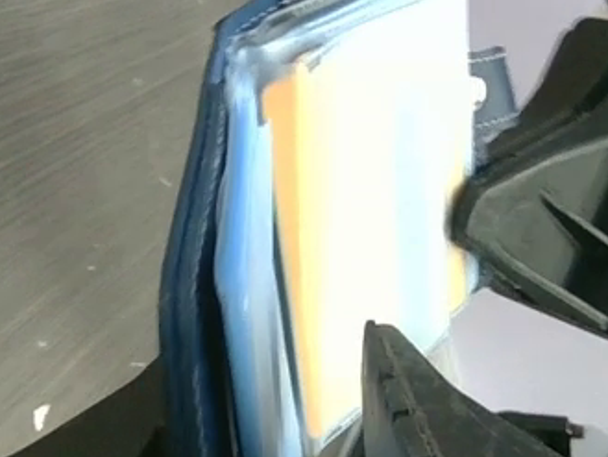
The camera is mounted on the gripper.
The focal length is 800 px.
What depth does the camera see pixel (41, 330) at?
307 mm.

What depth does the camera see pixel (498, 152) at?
224 mm.

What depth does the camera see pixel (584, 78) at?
263 mm.

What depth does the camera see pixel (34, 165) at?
318 mm.

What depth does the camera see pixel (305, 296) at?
162 mm.

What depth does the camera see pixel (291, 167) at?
150 mm.

